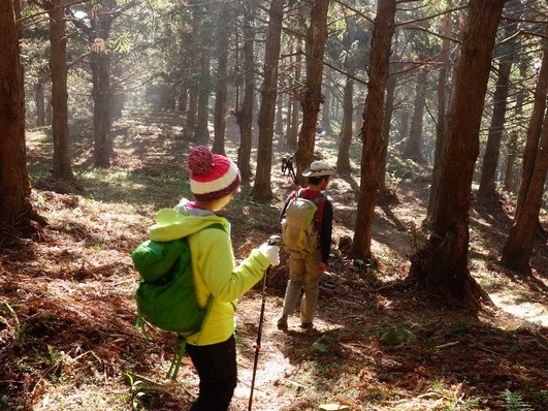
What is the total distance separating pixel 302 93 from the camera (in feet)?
40.6

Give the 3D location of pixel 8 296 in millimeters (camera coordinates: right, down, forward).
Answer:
(-2766, 957, 5420)

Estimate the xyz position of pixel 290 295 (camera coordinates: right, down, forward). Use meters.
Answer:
(0.23, 1.21, 6.76)

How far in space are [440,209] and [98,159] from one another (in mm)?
19119

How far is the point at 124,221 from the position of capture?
11.5 metres

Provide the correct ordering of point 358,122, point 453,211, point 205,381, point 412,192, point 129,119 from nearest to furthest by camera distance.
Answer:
point 205,381 → point 453,211 → point 412,192 → point 129,119 → point 358,122

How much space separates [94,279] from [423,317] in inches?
188

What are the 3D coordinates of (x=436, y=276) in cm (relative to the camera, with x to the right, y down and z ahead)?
(274, 119, 837)

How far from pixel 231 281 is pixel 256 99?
4703cm

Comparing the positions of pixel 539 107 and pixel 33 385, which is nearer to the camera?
pixel 33 385

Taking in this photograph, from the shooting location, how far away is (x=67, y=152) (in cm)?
1688

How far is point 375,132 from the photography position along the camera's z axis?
10.4 m

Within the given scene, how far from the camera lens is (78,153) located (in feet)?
91.4

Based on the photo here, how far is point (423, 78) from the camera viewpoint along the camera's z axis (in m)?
34.0

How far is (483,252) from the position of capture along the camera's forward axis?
16.0 metres

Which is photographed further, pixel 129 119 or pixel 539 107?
pixel 129 119

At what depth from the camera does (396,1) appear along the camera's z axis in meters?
9.61

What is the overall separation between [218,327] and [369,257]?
829 centimetres

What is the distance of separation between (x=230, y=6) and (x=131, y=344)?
2137 centimetres

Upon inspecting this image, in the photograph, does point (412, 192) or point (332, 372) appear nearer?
point (332, 372)

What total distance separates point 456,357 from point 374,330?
143cm

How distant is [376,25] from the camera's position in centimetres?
1008

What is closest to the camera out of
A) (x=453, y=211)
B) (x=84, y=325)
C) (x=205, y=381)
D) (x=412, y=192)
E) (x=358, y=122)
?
(x=205, y=381)
